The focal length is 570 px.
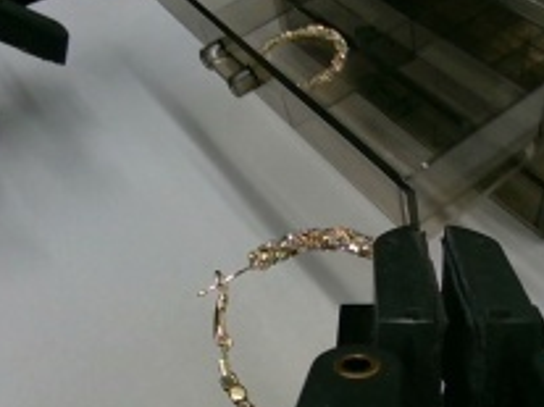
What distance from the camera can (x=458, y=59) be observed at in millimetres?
233

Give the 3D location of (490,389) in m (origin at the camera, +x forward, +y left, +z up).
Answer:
(0.070, -0.028, -0.024)

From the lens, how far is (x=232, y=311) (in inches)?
10.63

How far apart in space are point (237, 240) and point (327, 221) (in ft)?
0.151

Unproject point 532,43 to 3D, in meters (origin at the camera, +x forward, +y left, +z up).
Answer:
(0.208, -0.099, 0.062)

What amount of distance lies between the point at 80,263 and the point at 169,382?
0.089 m

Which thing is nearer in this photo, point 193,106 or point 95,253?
point 95,253

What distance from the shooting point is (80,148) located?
0.371 m

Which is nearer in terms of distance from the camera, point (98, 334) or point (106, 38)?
point (98, 334)

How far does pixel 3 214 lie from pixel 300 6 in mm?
203

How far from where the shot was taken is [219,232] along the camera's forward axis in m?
0.304

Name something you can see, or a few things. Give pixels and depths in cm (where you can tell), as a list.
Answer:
- gold hoop earring (253,311)
- white table sheet (32,316): 29.4 cm
- small drawer knob (227,64): 24.7 cm

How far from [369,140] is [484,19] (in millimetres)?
112

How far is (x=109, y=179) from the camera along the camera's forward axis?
0.348 meters

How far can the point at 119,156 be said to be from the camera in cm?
35.9

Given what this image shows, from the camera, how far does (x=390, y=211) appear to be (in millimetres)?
190

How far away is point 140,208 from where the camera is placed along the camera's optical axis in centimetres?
32.7

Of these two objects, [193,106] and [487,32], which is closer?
[487,32]
